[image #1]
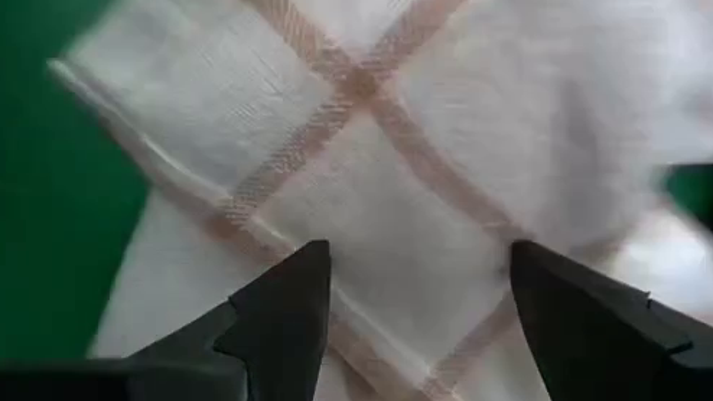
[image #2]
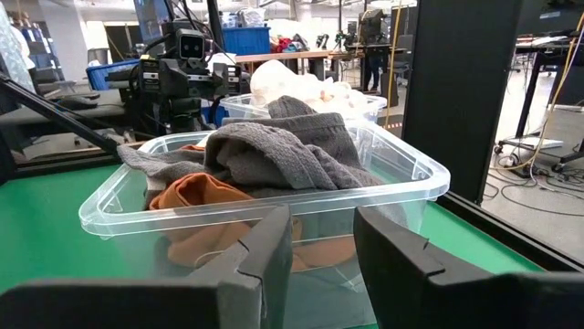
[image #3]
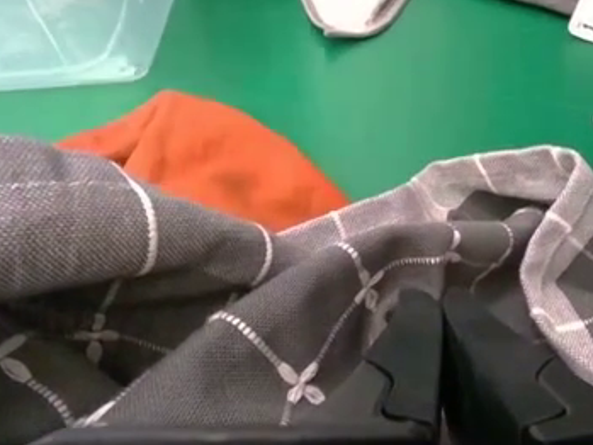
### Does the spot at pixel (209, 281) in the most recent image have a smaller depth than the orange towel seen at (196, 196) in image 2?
Yes.

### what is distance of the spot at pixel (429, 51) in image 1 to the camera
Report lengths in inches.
About 4.4 inches.

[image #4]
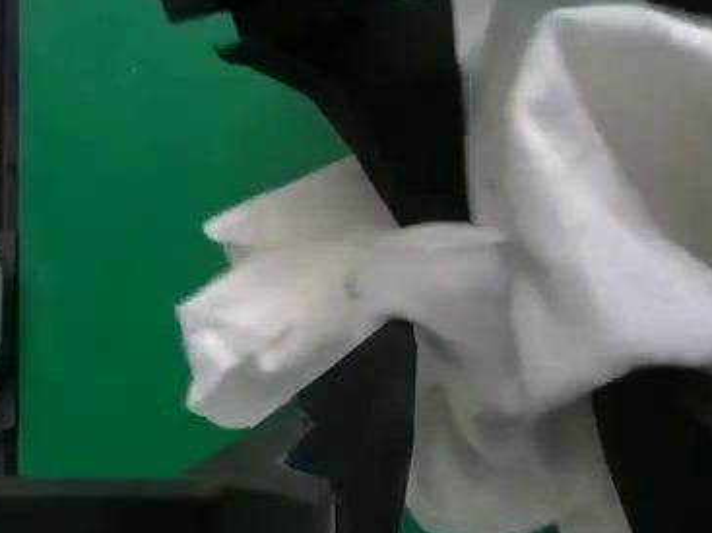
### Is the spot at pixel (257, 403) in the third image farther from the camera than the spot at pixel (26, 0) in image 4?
No.

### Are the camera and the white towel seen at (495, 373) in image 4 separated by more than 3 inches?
Yes.

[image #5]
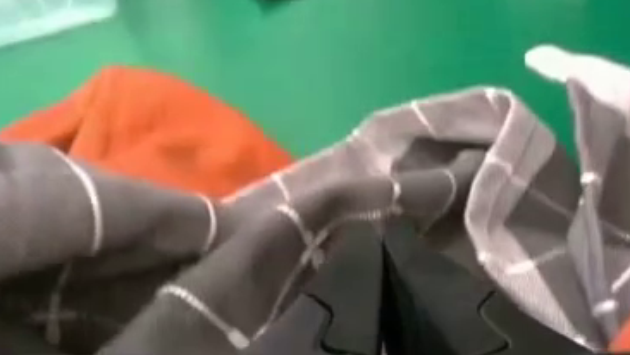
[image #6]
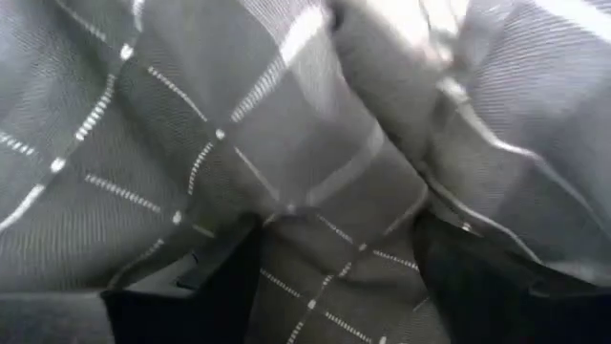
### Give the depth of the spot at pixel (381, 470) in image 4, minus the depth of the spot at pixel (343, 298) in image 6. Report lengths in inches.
-1.3 inches.

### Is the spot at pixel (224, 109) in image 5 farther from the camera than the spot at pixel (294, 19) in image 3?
No.

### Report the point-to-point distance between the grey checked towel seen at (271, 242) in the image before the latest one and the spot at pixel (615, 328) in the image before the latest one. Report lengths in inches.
About 3.3 inches.

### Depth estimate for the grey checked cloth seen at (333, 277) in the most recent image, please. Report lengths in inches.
About 4.3 inches.

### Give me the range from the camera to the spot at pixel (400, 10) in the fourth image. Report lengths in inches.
About 5.8 inches.

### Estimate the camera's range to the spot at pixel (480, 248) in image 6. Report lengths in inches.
About 2.9 inches.

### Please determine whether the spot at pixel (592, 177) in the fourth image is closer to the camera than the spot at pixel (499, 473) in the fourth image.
Yes.

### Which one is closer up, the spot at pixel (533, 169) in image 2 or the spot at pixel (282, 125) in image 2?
The spot at pixel (282, 125) in image 2.

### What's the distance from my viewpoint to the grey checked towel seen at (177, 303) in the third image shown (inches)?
About 6.0 inches.

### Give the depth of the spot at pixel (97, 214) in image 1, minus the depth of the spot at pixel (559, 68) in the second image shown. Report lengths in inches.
-104.9 inches.

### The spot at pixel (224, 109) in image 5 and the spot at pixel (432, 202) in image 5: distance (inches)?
About 4.1 inches.

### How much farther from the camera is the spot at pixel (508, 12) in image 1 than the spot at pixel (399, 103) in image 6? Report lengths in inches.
0.8 inches.

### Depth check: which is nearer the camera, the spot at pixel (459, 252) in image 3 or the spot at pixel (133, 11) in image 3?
The spot at pixel (459, 252) in image 3.

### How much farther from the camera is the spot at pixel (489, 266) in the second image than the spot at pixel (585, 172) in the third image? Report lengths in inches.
6.8 inches.

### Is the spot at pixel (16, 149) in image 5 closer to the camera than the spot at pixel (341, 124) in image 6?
No.

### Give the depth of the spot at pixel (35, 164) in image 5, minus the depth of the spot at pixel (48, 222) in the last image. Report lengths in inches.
1.3 inches.

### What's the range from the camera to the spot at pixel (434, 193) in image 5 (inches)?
About 6.7 inches.

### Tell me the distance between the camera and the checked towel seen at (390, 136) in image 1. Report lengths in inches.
About 4.5 inches.

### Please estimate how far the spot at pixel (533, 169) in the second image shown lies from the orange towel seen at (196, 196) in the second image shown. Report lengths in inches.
About 140.5 inches.

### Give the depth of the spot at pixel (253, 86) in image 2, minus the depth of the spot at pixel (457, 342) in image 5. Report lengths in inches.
16.8 inches.

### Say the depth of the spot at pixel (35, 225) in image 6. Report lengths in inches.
About 3.5 inches.

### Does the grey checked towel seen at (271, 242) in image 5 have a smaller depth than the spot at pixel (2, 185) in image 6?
No.

